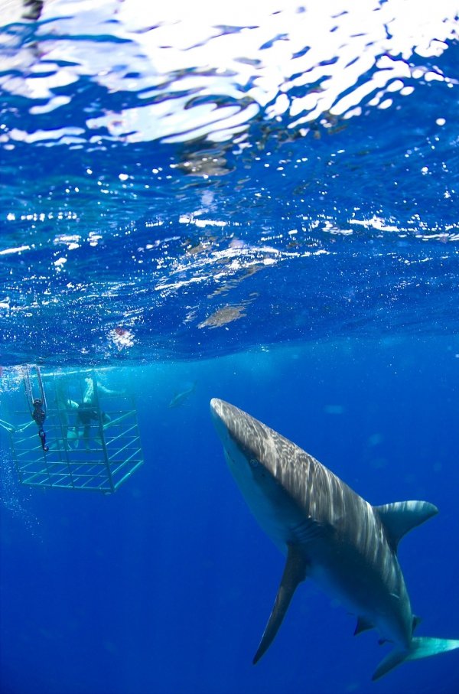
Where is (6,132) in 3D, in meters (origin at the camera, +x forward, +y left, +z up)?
(5.72, 2.93, 2.82)

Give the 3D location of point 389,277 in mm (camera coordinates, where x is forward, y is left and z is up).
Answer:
(16297, -5974, 2608)

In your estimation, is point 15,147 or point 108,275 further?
point 108,275

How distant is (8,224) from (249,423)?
6385 mm

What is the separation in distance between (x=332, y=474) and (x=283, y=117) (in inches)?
195

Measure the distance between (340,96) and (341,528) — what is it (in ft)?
18.3

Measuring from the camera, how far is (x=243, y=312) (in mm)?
19125

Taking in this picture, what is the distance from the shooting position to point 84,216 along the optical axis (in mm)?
8195

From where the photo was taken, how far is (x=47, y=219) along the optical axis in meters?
8.08

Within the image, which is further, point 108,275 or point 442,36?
point 108,275

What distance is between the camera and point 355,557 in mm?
5230

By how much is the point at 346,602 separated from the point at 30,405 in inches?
475

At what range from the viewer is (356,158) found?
7496 mm

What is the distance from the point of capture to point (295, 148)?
22.9 feet

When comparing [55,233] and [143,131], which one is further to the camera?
[55,233]

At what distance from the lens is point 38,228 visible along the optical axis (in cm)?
837

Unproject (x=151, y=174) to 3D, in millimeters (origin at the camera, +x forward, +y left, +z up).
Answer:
(7160, 1290, 2845)

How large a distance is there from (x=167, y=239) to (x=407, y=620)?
27.6ft

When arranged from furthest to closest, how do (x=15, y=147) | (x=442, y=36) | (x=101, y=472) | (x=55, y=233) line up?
(x=101, y=472), (x=55, y=233), (x=15, y=147), (x=442, y=36)

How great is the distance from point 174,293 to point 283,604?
36.6ft

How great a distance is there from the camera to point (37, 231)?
8500 millimetres

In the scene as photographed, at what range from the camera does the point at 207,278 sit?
1339cm

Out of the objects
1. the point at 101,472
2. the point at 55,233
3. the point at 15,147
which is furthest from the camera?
the point at 101,472
